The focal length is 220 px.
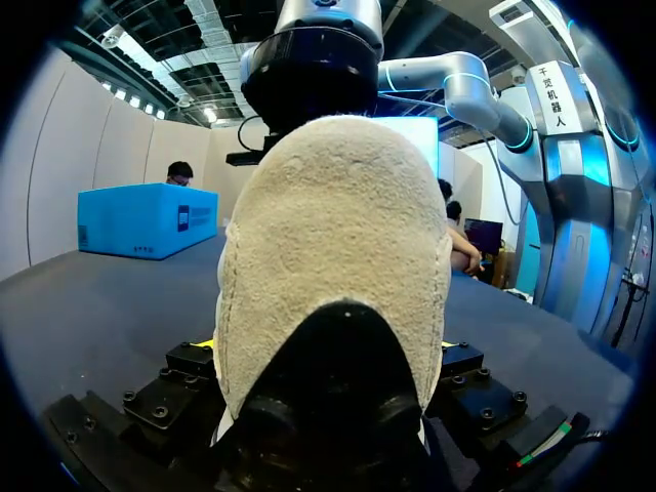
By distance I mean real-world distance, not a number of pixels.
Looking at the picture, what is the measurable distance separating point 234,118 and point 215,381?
5972 mm

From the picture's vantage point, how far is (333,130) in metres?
0.06

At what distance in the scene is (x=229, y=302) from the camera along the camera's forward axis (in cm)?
6.3

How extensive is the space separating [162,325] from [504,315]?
0.40 meters

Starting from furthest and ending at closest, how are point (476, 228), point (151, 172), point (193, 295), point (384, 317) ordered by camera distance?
point (476, 228)
point (151, 172)
point (193, 295)
point (384, 317)

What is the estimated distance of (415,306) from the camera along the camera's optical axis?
6.0cm

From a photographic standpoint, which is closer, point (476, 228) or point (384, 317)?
point (384, 317)

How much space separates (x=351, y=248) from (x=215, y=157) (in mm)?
2794

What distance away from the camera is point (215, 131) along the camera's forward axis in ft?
7.12

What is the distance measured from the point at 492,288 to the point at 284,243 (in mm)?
447

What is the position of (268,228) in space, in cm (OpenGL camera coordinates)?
(-1.7, 0.7, -6.4)

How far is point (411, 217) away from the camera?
0.07m

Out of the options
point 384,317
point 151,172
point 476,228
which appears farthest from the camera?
point 476,228

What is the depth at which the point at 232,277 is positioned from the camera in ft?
0.21

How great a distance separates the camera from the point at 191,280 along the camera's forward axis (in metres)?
0.25

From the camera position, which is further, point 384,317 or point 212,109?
point 212,109

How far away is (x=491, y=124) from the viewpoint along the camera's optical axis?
1.123 ft

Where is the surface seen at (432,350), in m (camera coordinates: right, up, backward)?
(0.035, -0.033, -0.060)

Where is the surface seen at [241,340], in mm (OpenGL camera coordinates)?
(-26, -28, -59)

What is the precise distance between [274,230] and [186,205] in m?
0.47

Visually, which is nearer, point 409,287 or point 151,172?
point 409,287

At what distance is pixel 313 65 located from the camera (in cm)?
6.6

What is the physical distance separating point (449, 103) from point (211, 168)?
2615 millimetres
